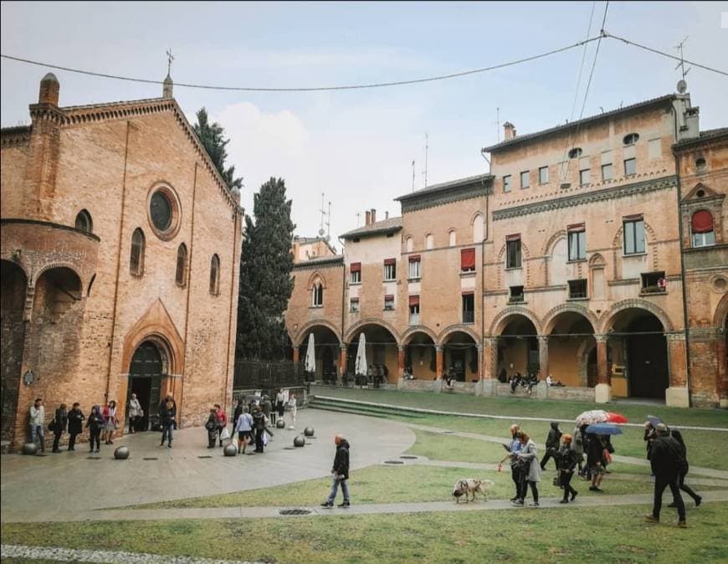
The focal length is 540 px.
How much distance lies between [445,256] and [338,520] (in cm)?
3138

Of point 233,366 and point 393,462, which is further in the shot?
point 233,366

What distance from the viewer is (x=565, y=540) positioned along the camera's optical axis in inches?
345

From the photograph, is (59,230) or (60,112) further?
(60,112)

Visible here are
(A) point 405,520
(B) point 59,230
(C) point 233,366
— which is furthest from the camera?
(C) point 233,366

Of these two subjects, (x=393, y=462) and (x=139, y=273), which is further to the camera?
(x=139, y=273)

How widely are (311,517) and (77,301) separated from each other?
9649 mm

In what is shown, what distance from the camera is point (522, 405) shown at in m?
30.4

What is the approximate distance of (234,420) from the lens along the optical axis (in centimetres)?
1981

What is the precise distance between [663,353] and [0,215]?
36.0m

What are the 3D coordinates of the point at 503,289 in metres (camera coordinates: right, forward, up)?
(9.38, 36.50, -0.53)

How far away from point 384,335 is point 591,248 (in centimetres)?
1973

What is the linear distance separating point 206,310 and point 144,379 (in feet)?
14.3

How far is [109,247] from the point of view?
1938 centimetres

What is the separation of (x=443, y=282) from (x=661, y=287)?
575 inches

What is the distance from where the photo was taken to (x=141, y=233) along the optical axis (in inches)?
835

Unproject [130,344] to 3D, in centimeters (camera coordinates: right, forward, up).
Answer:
(-882, 2053, -236)

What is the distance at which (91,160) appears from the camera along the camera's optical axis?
1862 centimetres

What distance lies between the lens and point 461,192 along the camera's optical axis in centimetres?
3956

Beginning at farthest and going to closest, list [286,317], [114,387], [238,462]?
[286,317] > [114,387] > [238,462]

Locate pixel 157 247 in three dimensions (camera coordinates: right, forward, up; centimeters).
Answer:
(-838, 2203, 141)

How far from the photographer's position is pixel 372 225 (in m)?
47.5

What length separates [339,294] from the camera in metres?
46.8
